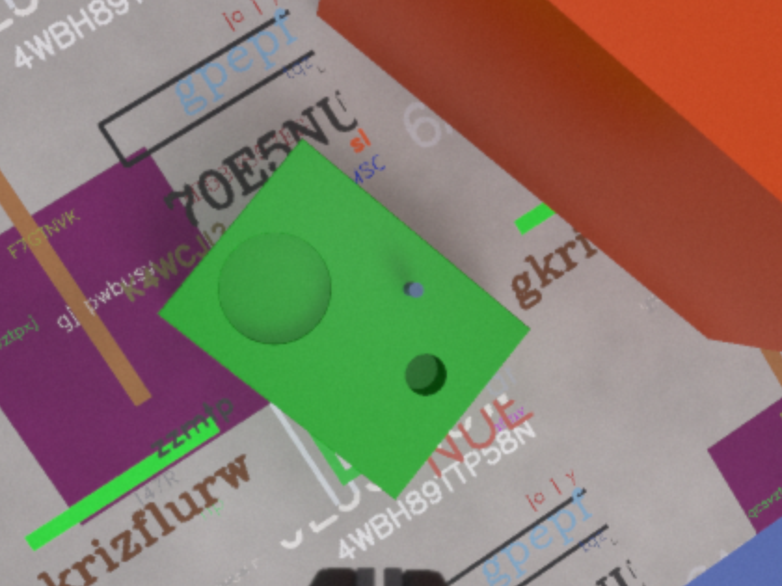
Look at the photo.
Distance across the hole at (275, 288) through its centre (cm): 3.8 cm
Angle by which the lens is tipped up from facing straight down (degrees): 9°
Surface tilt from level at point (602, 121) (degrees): 90°
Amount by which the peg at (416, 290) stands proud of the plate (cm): 1.2 cm
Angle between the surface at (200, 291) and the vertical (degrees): 90°
